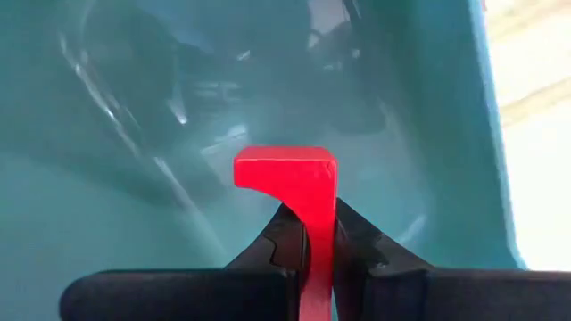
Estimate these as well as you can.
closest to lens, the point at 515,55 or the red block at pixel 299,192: the red block at pixel 299,192
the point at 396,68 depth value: 5 in
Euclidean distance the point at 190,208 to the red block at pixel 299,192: 3 in
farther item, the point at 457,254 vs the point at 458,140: the point at 457,254
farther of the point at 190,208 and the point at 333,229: the point at 190,208
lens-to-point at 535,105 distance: 5 in
